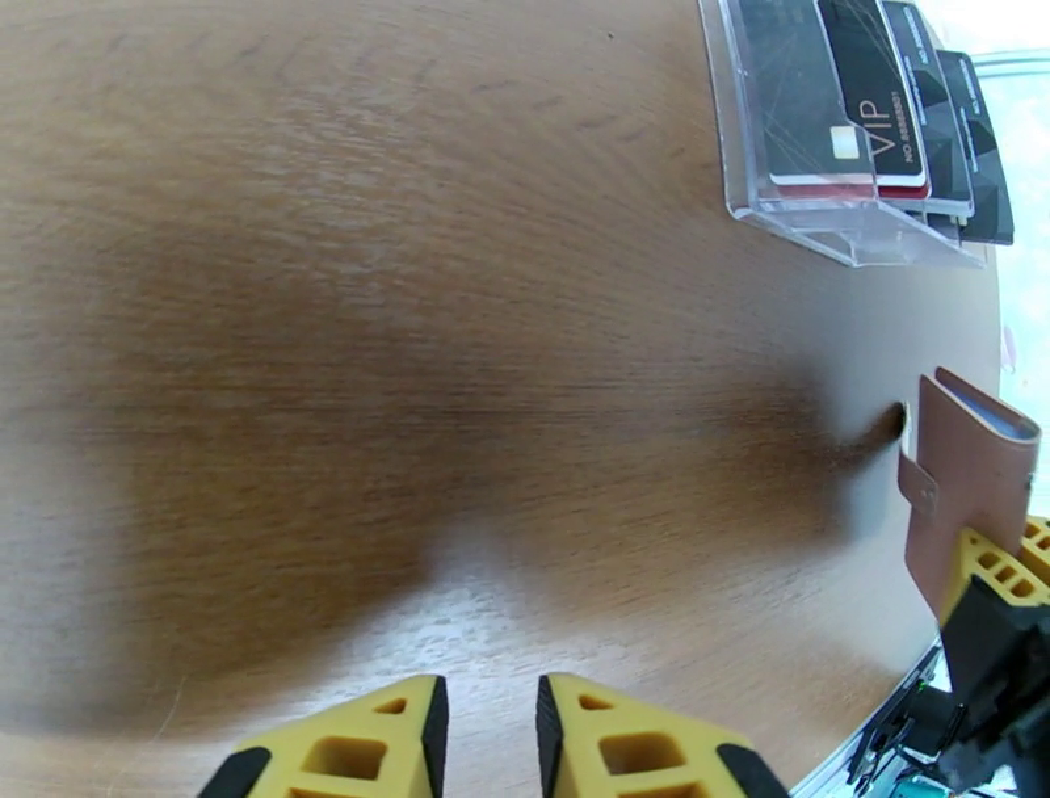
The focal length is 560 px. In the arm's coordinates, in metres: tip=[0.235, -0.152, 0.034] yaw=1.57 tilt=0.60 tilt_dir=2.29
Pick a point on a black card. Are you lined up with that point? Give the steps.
Black card: pixel (877, 95)
Spot straight below the gripper: (451, 625)
Gap right in the image ≈ 0.116 m
Gap up in the image ≈ 0.144 m
Image right, in the arm's axes = (cos(yaw), sin(yaw)) = (cos(1.57), sin(1.57)) = (0.001, 1.000)
Image up, in the arm's axes = (-sin(yaw), cos(yaw)) = (-1.000, 0.001)
Move = gap right * image right + gap up * image up = 0.116 * (0.001, 1.000) + 0.144 * (-1.000, 0.001) = (-0.144, 0.116) m
Target = tip + move = (0.235, -0.152) + (-0.144, 0.116) = (0.091, -0.036) m
Distance to move = sqrt((-0.144)^2 + 0.116^2) = 0.185 m
Lined up (within 0.02 m)? 0.185 >= 0.02, so no
